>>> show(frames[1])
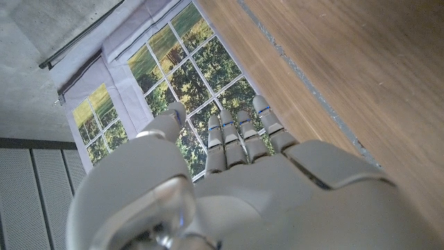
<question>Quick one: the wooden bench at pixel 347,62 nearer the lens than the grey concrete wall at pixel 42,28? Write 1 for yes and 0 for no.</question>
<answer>1</answer>
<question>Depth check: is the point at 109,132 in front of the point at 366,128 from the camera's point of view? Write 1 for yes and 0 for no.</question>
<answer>0</answer>
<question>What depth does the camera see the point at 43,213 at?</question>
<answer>99.3 cm</answer>
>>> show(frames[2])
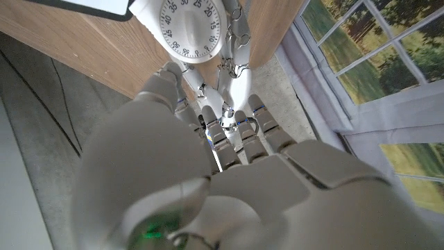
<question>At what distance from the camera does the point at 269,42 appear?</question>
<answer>72.2 cm</answer>
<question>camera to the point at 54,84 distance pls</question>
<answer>98.8 cm</answer>
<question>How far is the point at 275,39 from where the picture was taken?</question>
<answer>72.5 cm</answer>
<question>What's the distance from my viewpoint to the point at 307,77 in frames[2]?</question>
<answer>72.9 cm</answer>
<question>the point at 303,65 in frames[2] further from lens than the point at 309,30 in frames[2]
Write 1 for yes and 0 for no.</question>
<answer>1</answer>
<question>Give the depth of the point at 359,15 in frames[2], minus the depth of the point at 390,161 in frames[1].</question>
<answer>25.0 cm</answer>
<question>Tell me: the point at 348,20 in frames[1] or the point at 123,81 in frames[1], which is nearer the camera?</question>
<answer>The point at 348,20 in frames[1]</answer>
